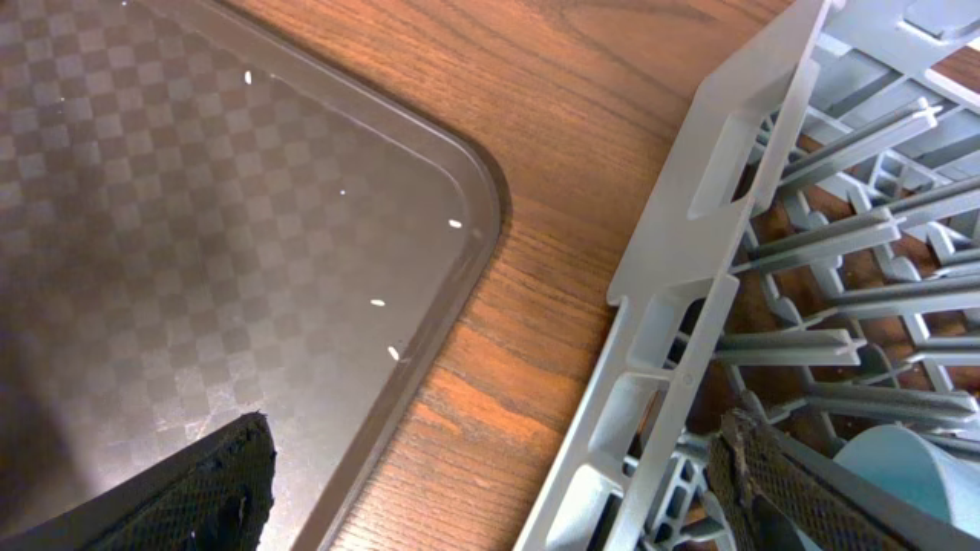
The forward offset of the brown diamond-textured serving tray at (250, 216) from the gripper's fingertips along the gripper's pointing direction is 16.8 cm.
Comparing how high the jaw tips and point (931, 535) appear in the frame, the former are higher.
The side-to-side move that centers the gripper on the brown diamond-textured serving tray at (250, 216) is 12.1 cm to the left.
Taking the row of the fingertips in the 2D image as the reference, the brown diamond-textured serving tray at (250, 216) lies above it.
